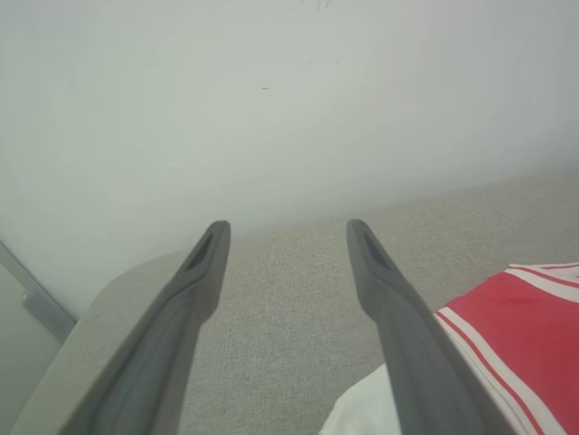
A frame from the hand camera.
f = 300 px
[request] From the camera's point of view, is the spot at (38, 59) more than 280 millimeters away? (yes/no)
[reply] yes
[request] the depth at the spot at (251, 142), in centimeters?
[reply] Close to 50.0 centimeters.
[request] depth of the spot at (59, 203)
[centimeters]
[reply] About 55.9 centimeters.
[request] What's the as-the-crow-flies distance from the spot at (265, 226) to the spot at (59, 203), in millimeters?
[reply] The distance is about 393 millimeters.
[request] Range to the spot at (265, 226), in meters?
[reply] About 0.594 meters.
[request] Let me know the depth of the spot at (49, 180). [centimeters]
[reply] Around 53.3 centimeters.
